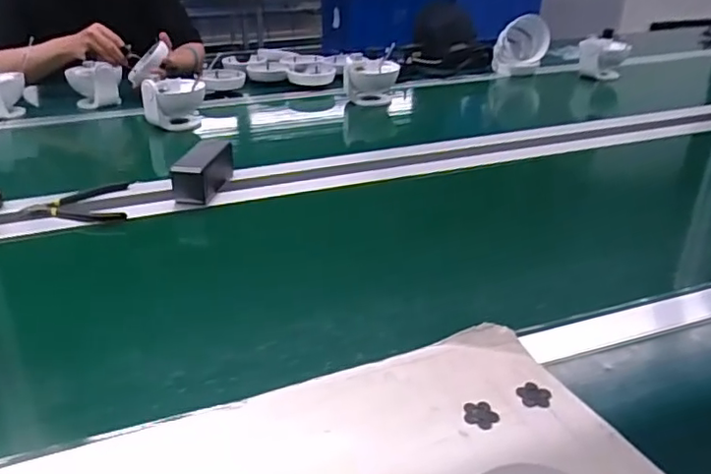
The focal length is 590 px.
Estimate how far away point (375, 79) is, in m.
1.29
